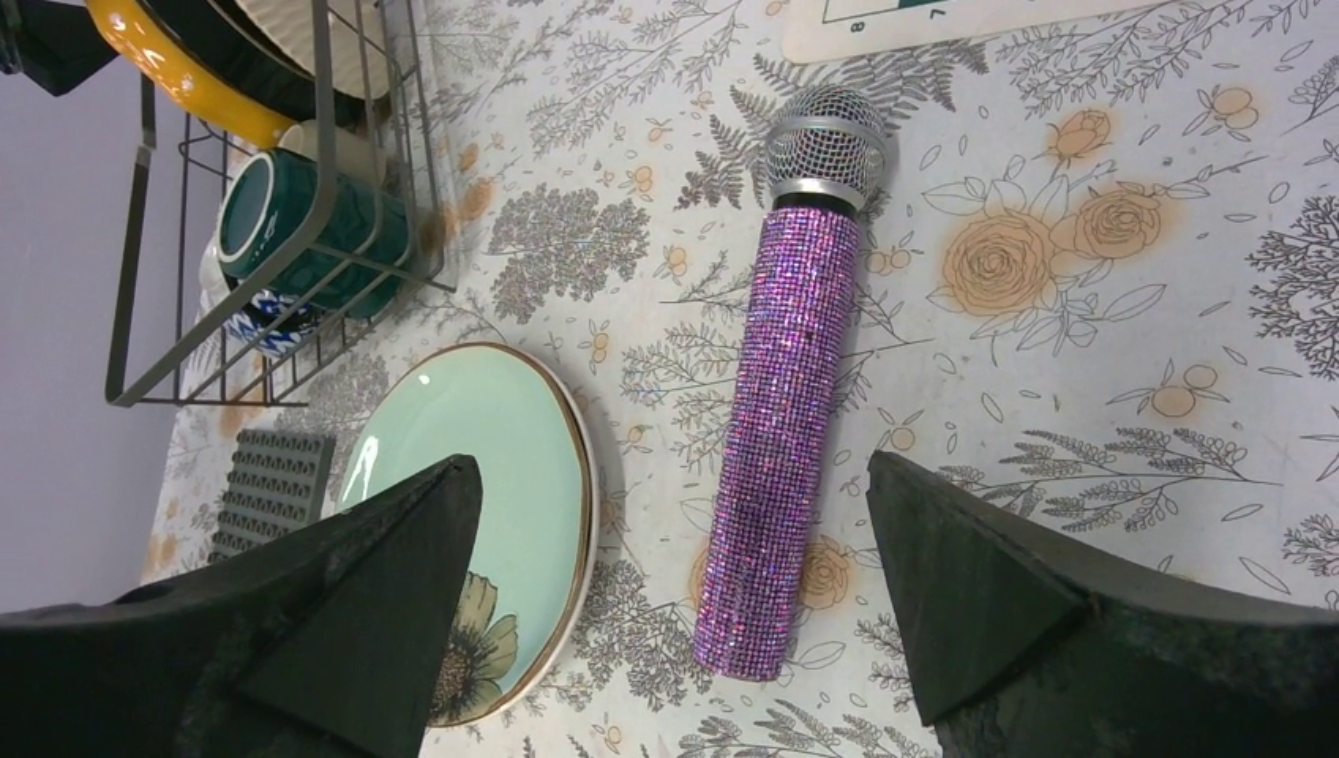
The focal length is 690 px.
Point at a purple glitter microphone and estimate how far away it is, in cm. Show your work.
Position in the image: (825, 157)
Endpoints: (718, 672), (839, 88)
Size in the image = √((839 - 718)² + (672 - 88)²) = 596 px
Real size ≈ 22.9 cm
Depth = focal length × real size / size in the image = 690 × 22.9 / 596 = 26.5 cm
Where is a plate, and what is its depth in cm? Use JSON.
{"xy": [476, 403], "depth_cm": 40.0}
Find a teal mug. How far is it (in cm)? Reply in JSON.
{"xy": [272, 193], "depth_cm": 38.1}
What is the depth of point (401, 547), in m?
0.11
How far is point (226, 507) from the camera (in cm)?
53.8
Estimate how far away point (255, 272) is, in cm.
36.0
